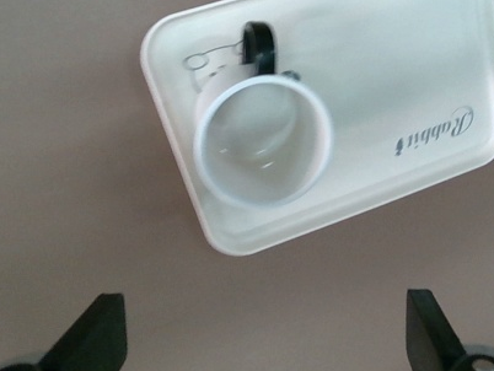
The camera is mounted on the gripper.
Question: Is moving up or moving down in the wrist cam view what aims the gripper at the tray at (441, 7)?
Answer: up

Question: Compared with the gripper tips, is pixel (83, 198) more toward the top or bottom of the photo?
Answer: top

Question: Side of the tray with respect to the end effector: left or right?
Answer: right

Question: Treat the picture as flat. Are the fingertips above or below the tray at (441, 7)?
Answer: below

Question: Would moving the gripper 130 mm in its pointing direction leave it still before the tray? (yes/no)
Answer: yes

